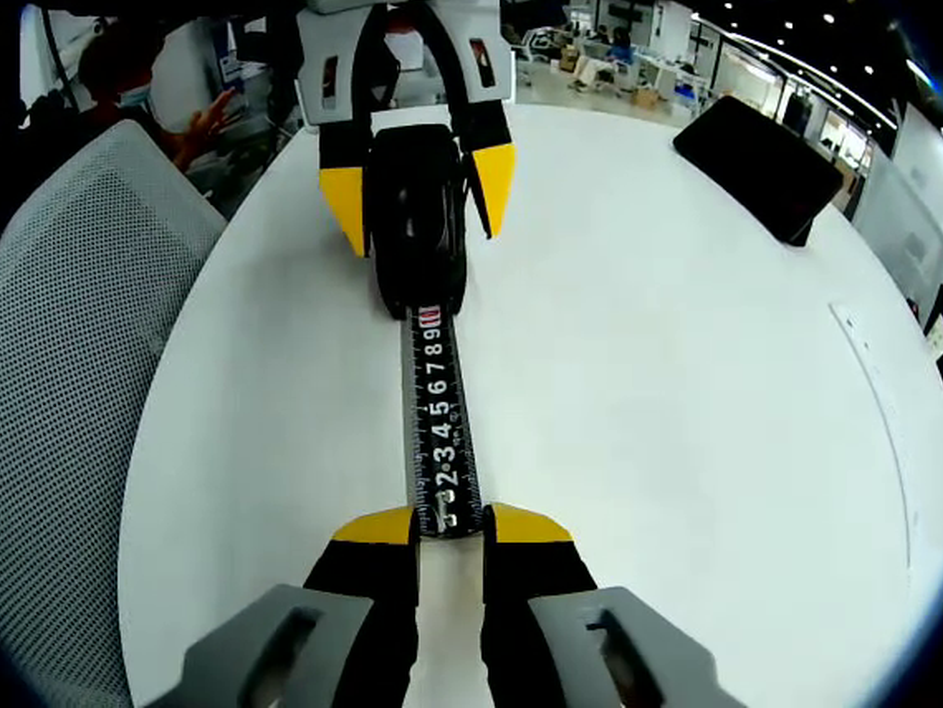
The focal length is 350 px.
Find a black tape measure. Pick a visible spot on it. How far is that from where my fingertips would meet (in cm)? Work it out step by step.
Where the fingertips would meet: pixel (463, 494), depth ≈ 12.5 cm
Black tape measure: pixel (442, 452), depth ≈ 12.9 cm
Forward = object depth - fingertip depth = 12.9 - 12.5 = 0.4 cm
Right of the fingertips ≈ -0.8 cm
Down from the fingertips ≈ -1.6 cm
Distance = √(forward² + right² + down²) = √(0.4² + (-0.8)² + (-1.6)²) = 1.8 cm
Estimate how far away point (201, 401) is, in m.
0.159
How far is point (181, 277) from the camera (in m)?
0.237
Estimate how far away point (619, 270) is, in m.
0.204
